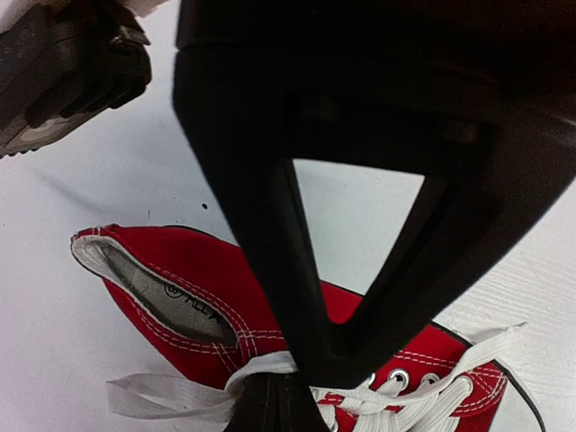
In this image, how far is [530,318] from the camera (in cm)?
13.8

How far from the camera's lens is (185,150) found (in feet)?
0.732

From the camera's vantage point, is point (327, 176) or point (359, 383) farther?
point (327, 176)

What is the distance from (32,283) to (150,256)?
0.162 meters

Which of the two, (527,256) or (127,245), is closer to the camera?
(127,245)

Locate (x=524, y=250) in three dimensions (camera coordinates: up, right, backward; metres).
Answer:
(-0.027, 0.161, -0.157)

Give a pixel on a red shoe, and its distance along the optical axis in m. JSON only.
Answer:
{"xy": [200, 263], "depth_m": 0.133}

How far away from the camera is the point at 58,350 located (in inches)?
6.41

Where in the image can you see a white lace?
[162,398]

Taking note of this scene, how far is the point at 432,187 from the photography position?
0.064 meters

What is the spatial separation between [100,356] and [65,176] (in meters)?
0.166

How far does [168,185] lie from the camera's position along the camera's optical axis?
0.691ft

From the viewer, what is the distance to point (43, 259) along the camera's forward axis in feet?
0.647

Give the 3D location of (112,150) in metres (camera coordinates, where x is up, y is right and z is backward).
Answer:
(0.052, -0.146, -0.236)

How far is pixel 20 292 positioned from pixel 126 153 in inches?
6.03

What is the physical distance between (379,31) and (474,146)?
0.070 ft

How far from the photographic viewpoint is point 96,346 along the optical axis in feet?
0.534

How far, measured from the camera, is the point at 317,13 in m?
0.030

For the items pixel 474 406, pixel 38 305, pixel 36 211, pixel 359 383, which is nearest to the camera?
pixel 359 383
